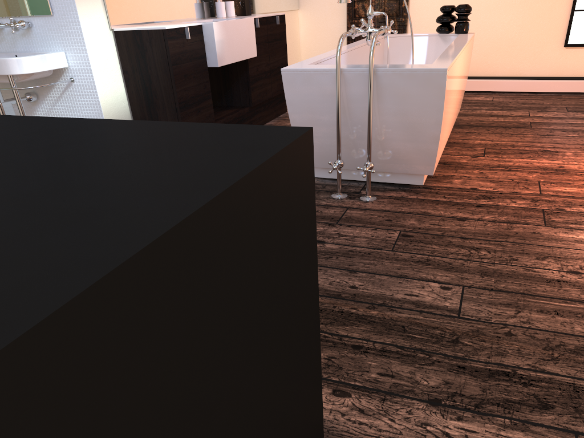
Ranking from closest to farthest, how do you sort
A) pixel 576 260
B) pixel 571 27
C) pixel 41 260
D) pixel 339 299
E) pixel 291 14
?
pixel 41 260
pixel 339 299
pixel 576 260
pixel 571 27
pixel 291 14

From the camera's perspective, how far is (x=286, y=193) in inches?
30.4

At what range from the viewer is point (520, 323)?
1.62 meters

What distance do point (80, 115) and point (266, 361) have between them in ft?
9.16

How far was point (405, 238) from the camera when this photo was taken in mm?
2220

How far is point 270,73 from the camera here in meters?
4.32

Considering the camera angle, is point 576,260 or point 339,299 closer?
point 339,299

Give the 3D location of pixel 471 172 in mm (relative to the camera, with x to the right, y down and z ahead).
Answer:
(1056, -392, 2974)

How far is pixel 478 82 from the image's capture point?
5169 mm

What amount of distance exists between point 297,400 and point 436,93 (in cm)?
180

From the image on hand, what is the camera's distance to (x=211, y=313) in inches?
23.5

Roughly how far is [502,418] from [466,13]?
3.48 meters

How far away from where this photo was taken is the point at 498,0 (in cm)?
501

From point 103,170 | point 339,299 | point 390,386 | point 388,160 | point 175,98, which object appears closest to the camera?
point 103,170

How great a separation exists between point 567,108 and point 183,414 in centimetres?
475

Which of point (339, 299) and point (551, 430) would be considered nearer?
point (551, 430)

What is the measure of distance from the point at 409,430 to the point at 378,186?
1752mm

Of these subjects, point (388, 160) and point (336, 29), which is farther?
point (336, 29)

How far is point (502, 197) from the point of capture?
2594 millimetres

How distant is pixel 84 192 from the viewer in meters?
0.60

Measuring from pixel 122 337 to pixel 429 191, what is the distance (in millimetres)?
2463

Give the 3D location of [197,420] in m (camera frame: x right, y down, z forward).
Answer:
(-0.11, 0.22, 0.61)

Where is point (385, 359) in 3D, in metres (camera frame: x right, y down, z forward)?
(0.28, 0.36, 1.50)
